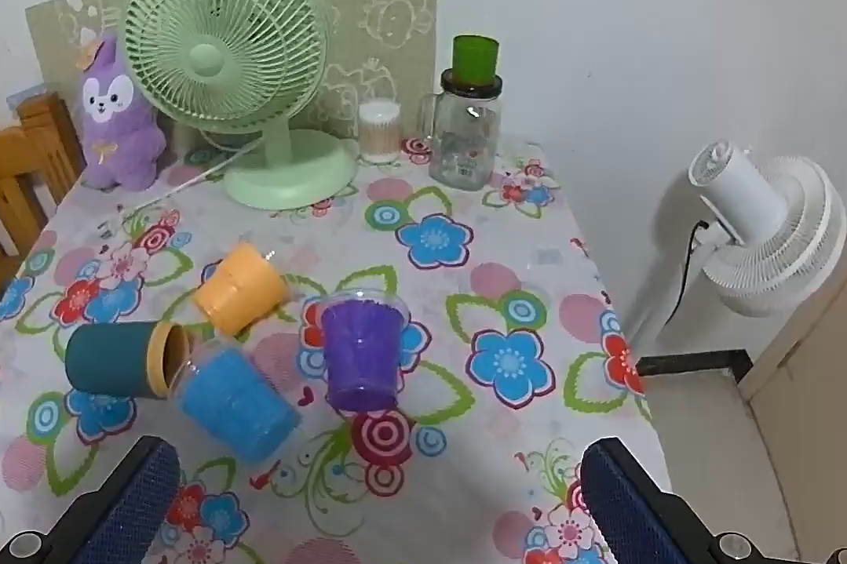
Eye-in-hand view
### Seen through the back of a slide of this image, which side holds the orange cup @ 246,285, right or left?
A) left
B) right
B) right

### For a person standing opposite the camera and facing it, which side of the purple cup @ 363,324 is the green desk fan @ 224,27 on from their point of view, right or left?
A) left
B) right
B) right

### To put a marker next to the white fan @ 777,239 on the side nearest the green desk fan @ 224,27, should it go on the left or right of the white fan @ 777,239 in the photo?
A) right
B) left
B) left

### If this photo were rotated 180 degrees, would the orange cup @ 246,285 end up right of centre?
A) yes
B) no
A) yes

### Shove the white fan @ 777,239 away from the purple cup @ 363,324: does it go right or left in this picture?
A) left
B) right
B) right

